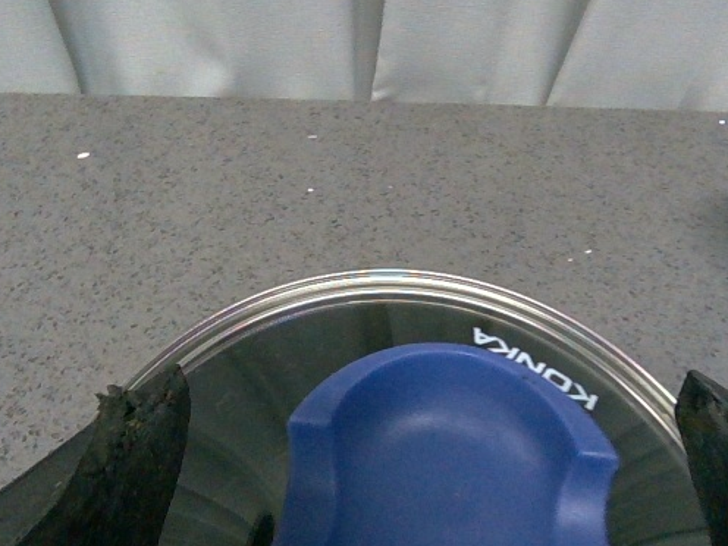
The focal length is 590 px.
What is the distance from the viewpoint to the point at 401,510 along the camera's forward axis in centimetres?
8.9

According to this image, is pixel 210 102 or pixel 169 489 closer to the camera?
pixel 169 489

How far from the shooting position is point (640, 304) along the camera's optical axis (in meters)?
0.296

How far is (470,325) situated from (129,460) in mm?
109

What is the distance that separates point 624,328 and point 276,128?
239mm

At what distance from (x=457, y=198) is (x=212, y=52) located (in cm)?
18.4

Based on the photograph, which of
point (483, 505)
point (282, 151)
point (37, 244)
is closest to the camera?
point (483, 505)

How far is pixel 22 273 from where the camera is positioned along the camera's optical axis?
28.9cm

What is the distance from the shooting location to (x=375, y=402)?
9.7cm

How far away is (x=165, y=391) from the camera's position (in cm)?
9.0

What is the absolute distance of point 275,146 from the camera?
1.204ft

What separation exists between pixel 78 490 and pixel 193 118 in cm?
34.6

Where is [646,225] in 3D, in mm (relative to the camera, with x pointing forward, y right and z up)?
(337, 164, 28)

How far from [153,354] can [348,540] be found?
198 millimetres

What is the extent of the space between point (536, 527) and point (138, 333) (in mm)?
222

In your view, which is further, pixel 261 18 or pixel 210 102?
pixel 210 102

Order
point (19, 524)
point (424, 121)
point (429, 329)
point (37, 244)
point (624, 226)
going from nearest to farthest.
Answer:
point (19, 524) → point (429, 329) → point (37, 244) → point (624, 226) → point (424, 121)

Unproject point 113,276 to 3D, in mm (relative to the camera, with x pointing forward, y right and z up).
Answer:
(291, -124, -2)

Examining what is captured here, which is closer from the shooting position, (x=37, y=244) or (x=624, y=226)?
(x=37, y=244)

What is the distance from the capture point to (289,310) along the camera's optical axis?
0.164m

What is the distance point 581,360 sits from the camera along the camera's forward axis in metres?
0.157

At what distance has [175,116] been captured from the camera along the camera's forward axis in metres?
0.382

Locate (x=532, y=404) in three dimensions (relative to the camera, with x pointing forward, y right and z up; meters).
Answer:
(0.094, 0.027, -0.021)
